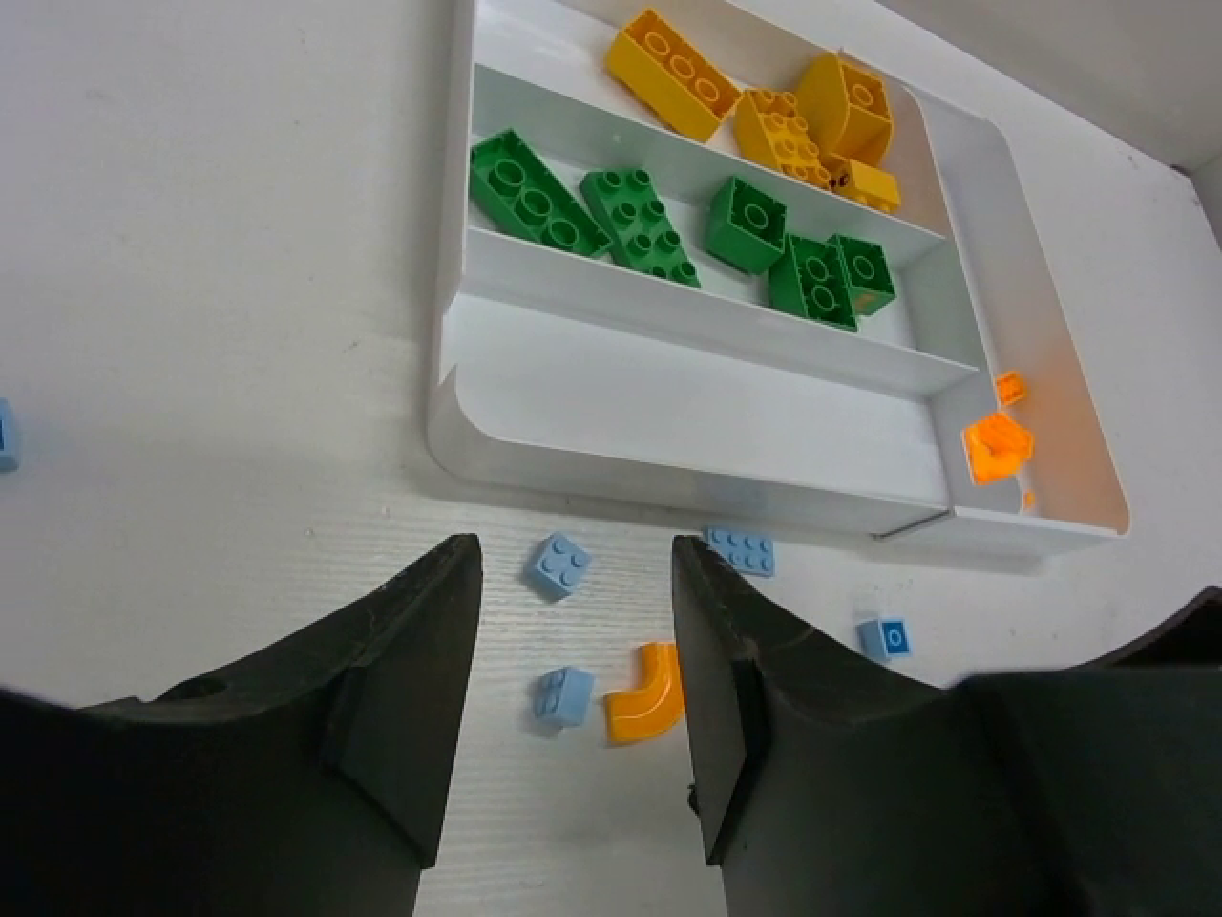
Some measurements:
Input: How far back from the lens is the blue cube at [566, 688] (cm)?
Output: about 23.1cm
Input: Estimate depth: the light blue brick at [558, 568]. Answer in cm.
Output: about 25.1cm
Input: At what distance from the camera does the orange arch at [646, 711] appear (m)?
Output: about 0.251m
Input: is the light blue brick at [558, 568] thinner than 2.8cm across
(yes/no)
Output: yes
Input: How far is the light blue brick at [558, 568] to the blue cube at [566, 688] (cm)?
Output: about 4.0cm
